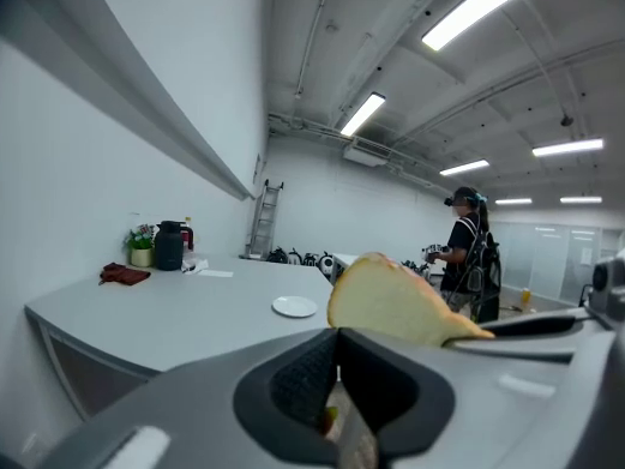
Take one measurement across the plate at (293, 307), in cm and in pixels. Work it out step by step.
Physical span ~ 15.4 cm
Edges: (271, 307), (317, 307)
Apparent span = 317 - 271 = 46 px
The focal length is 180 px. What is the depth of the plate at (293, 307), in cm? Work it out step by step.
Distance = focal length * physical span / apparent span = 180 * 15.4 / 46 = 60.3 cm
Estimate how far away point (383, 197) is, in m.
4.503
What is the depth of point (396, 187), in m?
4.636
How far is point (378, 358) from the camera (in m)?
0.068
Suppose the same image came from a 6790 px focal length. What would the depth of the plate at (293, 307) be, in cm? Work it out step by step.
Distance = focal length * physical span / apparent span = 6790 * 15.4 / 46 = 2273.2 cm
